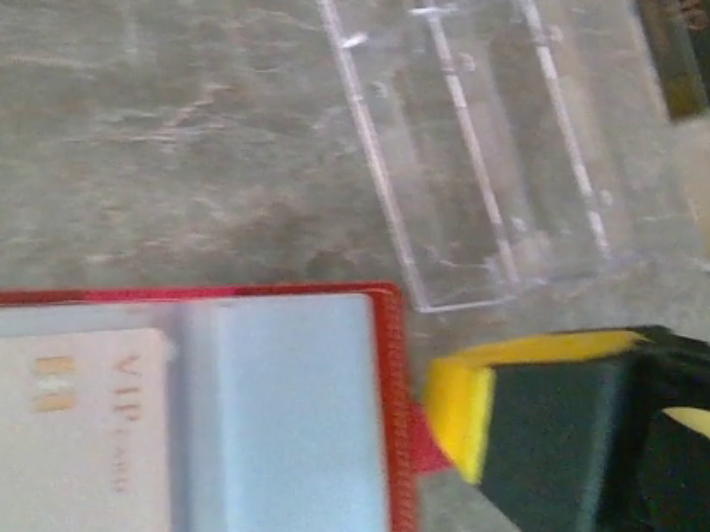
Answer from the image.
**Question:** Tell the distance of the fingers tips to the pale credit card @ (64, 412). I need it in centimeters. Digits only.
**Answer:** 7.7

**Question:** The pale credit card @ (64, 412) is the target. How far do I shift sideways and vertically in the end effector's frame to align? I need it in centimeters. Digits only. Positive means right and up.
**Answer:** (-5.4, -3.5)

